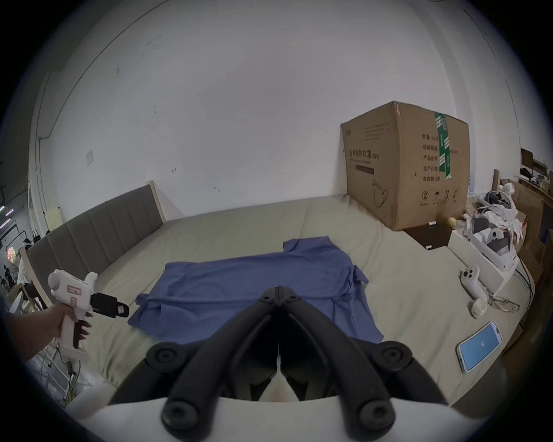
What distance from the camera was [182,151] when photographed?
1.029m

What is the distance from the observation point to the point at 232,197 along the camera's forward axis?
1156 millimetres

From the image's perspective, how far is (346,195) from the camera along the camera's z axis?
105.4 centimetres

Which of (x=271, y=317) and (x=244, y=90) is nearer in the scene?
(x=271, y=317)

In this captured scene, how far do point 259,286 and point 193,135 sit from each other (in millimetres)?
1126

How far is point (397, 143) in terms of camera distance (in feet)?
1.398

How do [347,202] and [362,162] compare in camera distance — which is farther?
[347,202]

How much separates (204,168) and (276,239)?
0.823 metres

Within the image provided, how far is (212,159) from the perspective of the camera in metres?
1.055

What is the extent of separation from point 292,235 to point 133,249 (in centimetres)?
99.6

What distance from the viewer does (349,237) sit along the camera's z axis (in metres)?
0.567

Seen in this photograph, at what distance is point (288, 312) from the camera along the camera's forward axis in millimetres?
78

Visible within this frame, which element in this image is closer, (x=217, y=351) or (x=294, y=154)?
(x=217, y=351)

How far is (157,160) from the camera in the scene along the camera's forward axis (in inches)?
41.33

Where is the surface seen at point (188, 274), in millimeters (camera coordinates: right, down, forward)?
(-302, 183, 490)

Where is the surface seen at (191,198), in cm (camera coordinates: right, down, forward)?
(-66.4, -18.2, 117.0)

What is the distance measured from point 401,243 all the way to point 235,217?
0.864 meters

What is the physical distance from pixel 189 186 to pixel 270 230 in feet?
2.673

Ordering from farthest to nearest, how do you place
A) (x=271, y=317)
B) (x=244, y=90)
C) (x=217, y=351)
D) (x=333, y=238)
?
(x=244, y=90) → (x=333, y=238) → (x=271, y=317) → (x=217, y=351)

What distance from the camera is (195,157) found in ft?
3.436

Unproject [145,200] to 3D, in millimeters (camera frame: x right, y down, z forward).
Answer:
(-1031, -167, 1019)

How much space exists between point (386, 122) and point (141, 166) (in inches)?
67.66

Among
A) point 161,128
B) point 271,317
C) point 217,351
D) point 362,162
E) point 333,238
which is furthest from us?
point 161,128
